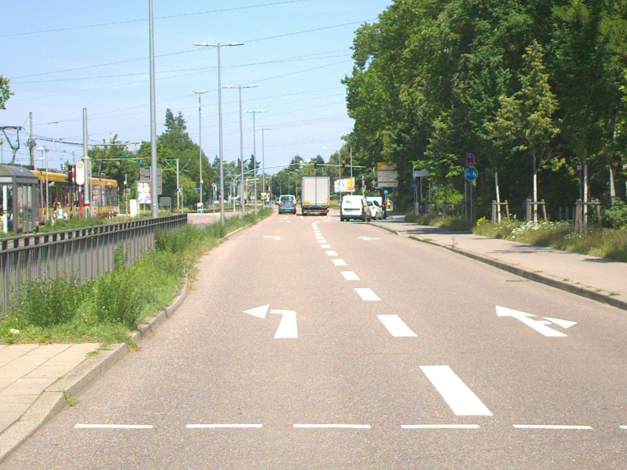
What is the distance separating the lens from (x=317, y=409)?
10.9 m

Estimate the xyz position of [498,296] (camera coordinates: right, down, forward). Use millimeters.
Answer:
(2838, 942, 23567)

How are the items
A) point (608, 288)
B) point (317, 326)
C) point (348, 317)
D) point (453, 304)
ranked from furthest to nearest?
point (608, 288)
point (453, 304)
point (348, 317)
point (317, 326)

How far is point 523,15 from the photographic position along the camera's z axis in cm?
5889

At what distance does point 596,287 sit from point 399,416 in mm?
13887

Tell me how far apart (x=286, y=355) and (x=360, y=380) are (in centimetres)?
204

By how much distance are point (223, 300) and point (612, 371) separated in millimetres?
9649

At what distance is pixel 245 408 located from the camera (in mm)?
10862

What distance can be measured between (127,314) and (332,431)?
634cm

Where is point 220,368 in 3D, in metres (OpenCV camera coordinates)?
(-0.82, 1.17, 13.48)

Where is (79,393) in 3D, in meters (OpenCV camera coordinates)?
(-1.69, 1.14, 11.09)

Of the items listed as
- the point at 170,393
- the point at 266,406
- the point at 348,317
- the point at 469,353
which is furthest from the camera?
the point at 348,317

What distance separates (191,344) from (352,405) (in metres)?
4.73

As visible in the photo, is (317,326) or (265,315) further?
(265,315)

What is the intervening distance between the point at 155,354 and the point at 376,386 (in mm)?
3198

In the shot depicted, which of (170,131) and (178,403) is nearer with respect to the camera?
(178,403)

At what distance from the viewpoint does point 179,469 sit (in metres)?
8.53

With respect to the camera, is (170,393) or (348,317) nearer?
(170,393)

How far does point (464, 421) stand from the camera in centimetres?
1027

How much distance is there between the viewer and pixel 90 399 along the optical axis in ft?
37.0

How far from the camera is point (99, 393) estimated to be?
11.7 meters

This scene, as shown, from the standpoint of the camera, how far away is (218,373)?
13.1 metres

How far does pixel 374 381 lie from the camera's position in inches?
495
